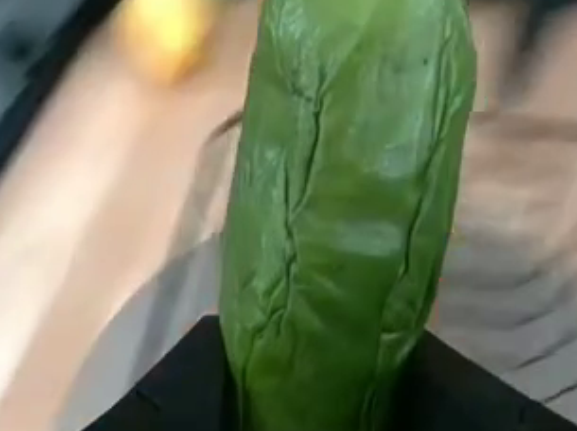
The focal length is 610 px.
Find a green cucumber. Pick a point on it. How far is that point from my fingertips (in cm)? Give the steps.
Where the fingertips would meet: at (319, 354), depth ~ 11.0 cm
Green cucumber: at (349, 201), depth ~ 7.7 cm
Ahead = object depth - fingertip depth = 7.7 - 11.0 = -3.3 cm
Right of the fingertips ~ 0.1 cm
Down from the fingertips ~ -2.5 cm
Distance = sqrt(ahead**2 + right**2 + down**2) = sqrt((-3.3)**2 + 0.1**2 + (-2.5)**2) = 4.1 cm
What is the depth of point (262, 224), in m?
0.08
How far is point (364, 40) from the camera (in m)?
0.07
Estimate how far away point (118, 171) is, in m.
0.52
